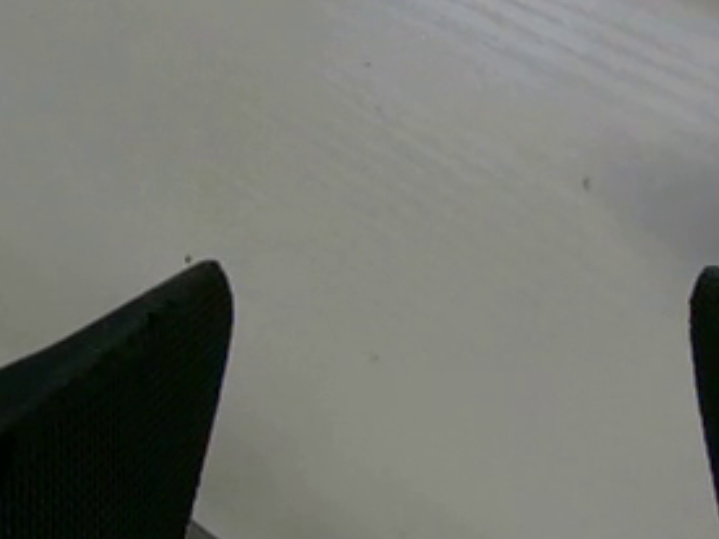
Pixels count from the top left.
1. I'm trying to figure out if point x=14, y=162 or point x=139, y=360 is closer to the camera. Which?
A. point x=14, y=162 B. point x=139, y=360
B
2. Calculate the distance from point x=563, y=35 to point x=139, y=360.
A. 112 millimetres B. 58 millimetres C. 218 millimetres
A
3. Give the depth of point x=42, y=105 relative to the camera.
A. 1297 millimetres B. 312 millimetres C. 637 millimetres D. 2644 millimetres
B
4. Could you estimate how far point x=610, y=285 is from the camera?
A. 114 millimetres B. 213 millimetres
B
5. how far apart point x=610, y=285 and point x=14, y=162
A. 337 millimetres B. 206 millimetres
B
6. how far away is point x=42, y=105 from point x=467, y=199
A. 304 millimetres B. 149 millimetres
B
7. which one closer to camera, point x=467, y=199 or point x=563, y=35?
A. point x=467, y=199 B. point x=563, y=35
B
